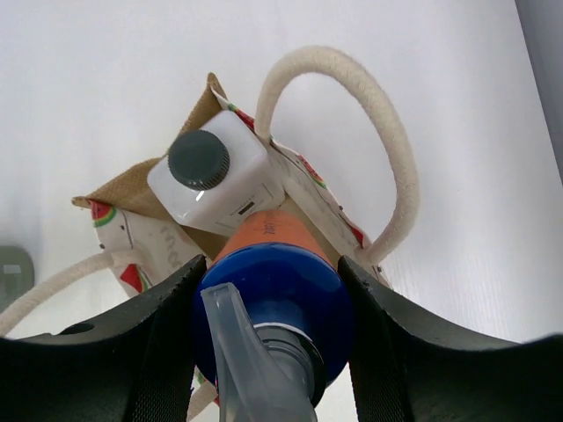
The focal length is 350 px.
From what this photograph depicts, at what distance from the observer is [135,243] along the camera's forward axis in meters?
0.264

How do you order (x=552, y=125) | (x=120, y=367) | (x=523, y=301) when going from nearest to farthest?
1. (x=120, y=367)
2. (x=523, y=301)
3. (x=552, y=125)

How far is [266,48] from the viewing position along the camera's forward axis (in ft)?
1.341

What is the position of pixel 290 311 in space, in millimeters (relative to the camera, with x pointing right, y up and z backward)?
(3, -30, -105)

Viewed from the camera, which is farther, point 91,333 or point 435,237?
point 435,237

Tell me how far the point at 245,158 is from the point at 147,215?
12.5 cm

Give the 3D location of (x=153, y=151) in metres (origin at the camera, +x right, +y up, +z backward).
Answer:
(-0.150, 0.073, -0.402)

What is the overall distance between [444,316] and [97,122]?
44.9cm

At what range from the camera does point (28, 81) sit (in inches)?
16.94

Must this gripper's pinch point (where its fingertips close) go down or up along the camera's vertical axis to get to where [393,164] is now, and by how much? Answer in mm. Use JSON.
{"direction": "up", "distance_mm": 40}

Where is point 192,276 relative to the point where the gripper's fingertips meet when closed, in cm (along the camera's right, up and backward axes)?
(-2.7, -0.1, 3.1)

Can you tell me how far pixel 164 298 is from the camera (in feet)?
0.311

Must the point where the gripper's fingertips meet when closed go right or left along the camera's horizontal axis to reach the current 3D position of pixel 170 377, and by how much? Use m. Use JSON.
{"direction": "left", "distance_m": 0.026}

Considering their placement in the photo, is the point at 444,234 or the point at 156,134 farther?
the point at 156,134

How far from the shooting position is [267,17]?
0.415 metres

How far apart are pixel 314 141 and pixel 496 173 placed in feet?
0.646

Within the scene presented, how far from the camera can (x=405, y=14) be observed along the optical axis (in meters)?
0.399

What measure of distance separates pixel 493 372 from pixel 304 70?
0.125 m

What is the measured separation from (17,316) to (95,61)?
1.153 ft

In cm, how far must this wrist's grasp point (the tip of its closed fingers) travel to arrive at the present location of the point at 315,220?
20.2

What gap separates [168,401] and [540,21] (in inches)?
20.57

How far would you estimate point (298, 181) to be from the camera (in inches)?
11.78

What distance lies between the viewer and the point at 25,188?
16.09 inches

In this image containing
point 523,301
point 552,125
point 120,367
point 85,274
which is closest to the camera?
point 120,367

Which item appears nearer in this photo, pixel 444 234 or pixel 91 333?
pixel 91 333

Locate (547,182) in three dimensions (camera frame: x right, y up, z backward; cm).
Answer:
(27.9, 3.3, -35.6)

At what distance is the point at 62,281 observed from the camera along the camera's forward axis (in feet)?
0.697
